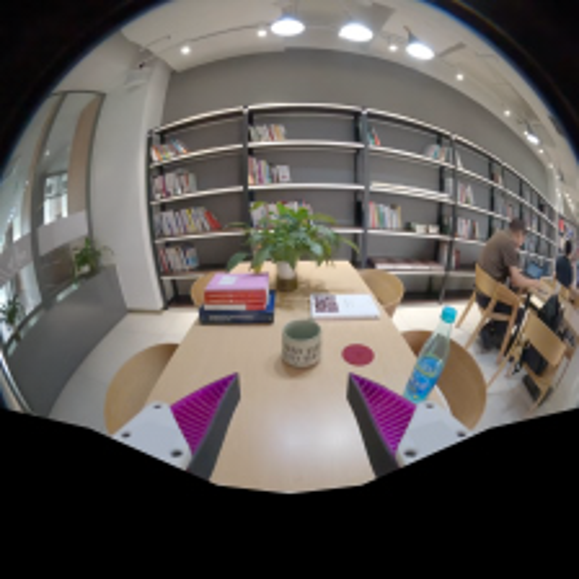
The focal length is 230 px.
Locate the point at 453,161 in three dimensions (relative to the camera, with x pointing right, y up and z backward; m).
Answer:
(1.740, 1.356, -1.605)

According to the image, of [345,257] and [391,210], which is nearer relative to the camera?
[391,210]

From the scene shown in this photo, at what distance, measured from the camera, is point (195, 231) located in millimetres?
2156

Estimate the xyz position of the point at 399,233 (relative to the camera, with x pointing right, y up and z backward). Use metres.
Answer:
(1.055, 0.531, -1.969)

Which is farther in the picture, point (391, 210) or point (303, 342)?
point (391, 210)

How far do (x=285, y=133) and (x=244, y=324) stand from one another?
2.055 metres

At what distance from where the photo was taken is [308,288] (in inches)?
38.98

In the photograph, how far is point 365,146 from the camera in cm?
165.2

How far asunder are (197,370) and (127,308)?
253.9cm

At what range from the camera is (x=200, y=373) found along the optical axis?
0.513m

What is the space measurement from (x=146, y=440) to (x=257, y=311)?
2.154 ft

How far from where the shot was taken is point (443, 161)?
1.722 meters

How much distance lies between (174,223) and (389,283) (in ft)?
6.911

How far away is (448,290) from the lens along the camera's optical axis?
259.5 cm

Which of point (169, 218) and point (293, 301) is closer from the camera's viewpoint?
point (293, 301)

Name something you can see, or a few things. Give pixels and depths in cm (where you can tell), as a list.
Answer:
- red coaster (357, 355): 56.8 cm
- potted plant (285, 239): 82.4 cm
- light wooden table (280, 420): 39.4 cm
- person (507, 262)
- clear water bottle (430, 357)
- small grey-green cup (303, 342): 49.9 cm

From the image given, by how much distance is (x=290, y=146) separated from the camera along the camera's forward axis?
1.824 m

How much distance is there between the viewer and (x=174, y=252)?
223.7 cm
